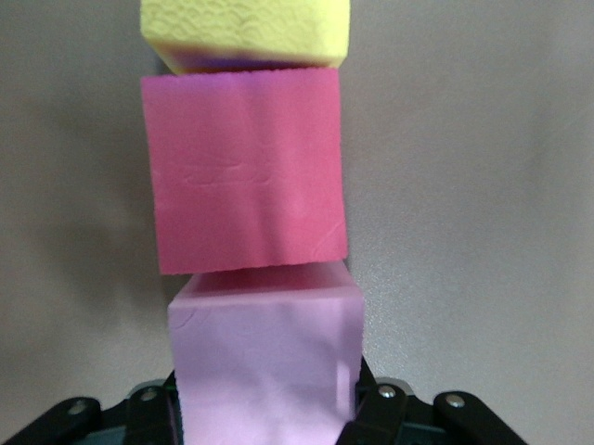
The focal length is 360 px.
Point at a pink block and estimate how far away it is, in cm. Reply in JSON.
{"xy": [266, 338], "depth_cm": 11.0}
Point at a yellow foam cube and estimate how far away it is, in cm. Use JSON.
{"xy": [197, 36], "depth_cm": 11.1}
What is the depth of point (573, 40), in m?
0.175
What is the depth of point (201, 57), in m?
0.117
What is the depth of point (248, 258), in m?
0.111
